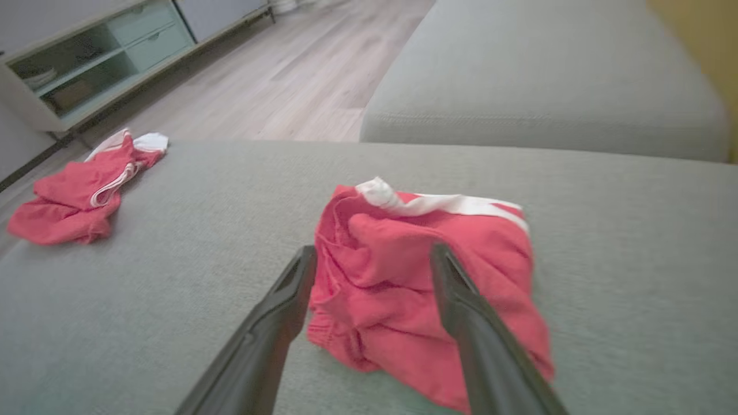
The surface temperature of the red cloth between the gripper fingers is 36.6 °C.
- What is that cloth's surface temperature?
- 36.6 °C
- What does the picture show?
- A gripper is positioned over a crumpled red and white cloth item on a grey cushioned surface, with a similar item off to the left.
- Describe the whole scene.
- Two dark gripper fingers reach over a grey upholstered surface where two bunched red cloth items with white trim lie. Behind it are another grey cushioned section and a light wood-look floor. A low cabinet with open shelves and drawers stands at the upper left.
- How much extra depth does the spot at (x=112, y=185) have over the spot at (x=464, y=317)? Tell me briefly.
- Around 31.8 cm deeper.
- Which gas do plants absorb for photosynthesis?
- Carbon dioxide
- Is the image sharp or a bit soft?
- A bit soft and hazy
